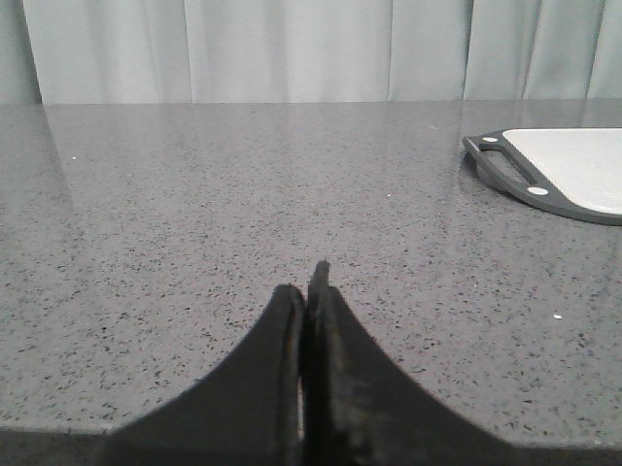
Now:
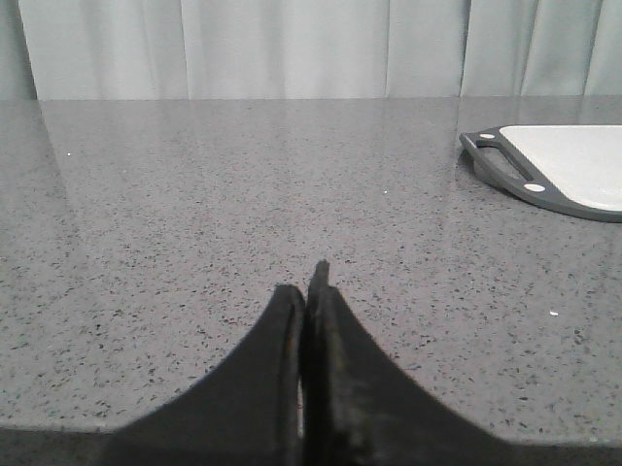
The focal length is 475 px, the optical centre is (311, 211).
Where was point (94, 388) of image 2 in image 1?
[101, 391]
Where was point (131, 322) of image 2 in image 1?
[137, 325]
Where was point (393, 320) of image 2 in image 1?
[397, 323]
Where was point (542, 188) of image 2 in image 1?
[545, 192]
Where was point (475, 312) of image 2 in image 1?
[479, 315]
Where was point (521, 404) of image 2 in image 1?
[525, 407]
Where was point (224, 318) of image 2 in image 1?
[230, 321]
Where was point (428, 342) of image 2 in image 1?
[432, 345]
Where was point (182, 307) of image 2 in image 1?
[187, 310]
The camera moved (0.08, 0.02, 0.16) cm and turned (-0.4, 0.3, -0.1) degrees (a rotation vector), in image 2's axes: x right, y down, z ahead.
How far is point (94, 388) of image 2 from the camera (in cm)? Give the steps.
Match in image 1: (101, 391)
Lens distortion: small
Without the rotation = (101, 391) rotated by (0.4, -0.3, 0.1) degrees = (98, 387)
Shift in x = 98 − 94 = 4 px, too small to triangulate
Depth by eye ≈ 20.9 cm
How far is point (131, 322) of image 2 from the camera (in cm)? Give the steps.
Match in image 1: (137, 325)
Lens distortion: small
Without the rotation = (137, 325) rotated by (0.4, -0.3, 0.1) degrees = (134, 321)
Shift in x = 134 − 131 = 3 px, too small to triangulate
Depth by eye ≈ 25.0 cm
